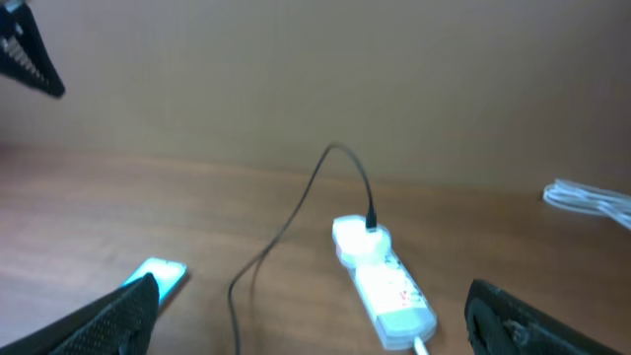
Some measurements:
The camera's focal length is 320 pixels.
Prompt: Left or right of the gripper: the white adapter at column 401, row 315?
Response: right

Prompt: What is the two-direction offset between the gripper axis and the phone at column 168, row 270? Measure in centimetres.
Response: 19.8 centimetres to the left, then 22.5 centimetres down

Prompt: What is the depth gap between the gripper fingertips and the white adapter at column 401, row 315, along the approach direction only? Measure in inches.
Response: around 7.3 inches

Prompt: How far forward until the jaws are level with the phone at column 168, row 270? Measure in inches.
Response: around 10.5 inches

